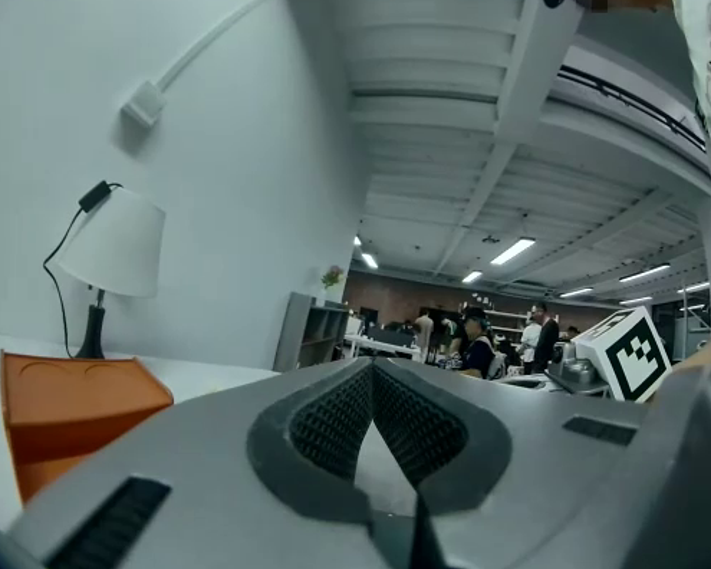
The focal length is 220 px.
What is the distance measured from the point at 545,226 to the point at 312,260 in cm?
325.4

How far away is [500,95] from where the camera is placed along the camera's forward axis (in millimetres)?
943

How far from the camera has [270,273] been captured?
103.0cm

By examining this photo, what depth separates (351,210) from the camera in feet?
6.242

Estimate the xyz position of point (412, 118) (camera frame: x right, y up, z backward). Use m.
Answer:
(0.405, 1.180, -1.245)

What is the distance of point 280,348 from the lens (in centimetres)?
119.9

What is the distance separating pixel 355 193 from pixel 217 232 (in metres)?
1.491

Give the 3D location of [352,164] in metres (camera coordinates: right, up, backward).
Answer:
(-0.034, 1.028, -1.687)

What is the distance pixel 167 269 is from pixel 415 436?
2.418 feet

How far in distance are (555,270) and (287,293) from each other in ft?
16.541

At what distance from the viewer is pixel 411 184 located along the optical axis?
239.7 centimetres

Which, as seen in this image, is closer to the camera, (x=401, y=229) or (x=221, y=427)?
(x=221, y=427)

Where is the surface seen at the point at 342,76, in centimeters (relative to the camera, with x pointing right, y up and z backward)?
(-11.4, 142.4, -109.9)

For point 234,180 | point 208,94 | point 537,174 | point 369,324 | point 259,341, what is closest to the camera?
point 208,94

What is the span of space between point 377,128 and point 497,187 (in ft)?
5.009

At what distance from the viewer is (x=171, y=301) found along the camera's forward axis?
1.854ft

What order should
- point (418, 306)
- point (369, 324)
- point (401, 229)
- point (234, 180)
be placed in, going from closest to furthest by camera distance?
point (234, 180) → point (401, 229) → point (418, 306) → point (369, 324)

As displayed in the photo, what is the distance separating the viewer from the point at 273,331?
3.773ft

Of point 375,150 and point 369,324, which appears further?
point 369,324

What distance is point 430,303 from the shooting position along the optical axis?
4.439 m

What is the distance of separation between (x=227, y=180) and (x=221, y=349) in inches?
25.51

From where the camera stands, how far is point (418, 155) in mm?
1888

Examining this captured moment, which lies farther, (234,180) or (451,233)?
(451,233)
